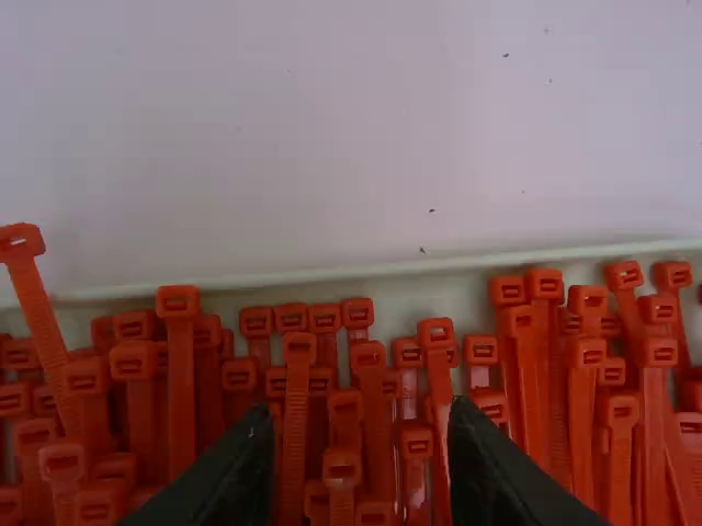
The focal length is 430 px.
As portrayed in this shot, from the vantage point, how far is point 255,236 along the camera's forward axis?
0.13m

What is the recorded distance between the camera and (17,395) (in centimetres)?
10.7

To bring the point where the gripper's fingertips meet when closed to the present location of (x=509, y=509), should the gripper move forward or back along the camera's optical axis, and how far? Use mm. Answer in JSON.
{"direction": "back", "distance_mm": 36}

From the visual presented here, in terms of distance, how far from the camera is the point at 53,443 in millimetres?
94

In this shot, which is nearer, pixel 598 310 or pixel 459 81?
pixel 598 310

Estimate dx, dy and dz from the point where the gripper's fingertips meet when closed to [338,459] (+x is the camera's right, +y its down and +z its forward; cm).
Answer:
(-0.6, 1.4, 1.3)

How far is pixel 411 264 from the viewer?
0.12 metres

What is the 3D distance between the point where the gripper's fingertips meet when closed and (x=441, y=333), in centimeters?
3.7

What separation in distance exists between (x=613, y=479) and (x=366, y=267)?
8.8 centimetres

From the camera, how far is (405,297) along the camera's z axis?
0.417 ft

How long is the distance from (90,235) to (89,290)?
0.02 m

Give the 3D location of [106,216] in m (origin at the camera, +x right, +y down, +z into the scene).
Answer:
(-0.075, -0.015, 0.125)

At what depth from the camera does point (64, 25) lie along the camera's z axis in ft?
0.43

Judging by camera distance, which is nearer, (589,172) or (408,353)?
(408,353)

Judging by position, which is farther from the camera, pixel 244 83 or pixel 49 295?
pixel 244 83

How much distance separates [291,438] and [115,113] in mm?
109

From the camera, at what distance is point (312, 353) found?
0.389ft

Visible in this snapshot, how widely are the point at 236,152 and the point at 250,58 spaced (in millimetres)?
32

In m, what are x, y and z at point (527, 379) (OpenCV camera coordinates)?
(0.045, 0.031, 0.116)

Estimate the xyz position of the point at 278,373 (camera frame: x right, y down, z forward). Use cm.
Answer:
(-2.2, 2.9, 11.6)

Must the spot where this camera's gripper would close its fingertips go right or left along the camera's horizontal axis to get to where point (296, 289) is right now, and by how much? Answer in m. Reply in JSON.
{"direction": "left", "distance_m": 0.019}

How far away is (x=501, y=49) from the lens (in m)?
0.15

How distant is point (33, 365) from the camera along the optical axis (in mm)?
110

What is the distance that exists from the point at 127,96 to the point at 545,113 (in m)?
0.14

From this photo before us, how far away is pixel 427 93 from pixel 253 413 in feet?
0.37
